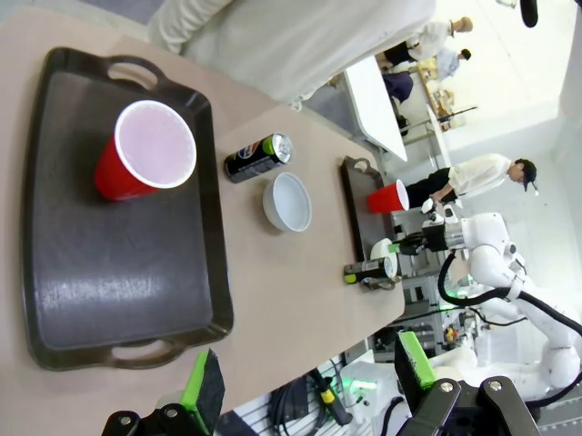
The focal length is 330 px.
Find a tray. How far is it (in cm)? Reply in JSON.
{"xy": [125, 272], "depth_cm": 36.0}
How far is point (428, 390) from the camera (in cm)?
8.6
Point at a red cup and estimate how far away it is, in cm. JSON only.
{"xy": [148, 156], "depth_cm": 36.7}
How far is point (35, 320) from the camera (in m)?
0.26
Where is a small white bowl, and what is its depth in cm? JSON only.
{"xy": [285, 197], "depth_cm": 63.2}
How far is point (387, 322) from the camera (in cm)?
97.3
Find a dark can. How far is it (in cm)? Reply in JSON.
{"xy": [271, 152], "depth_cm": 48.0}
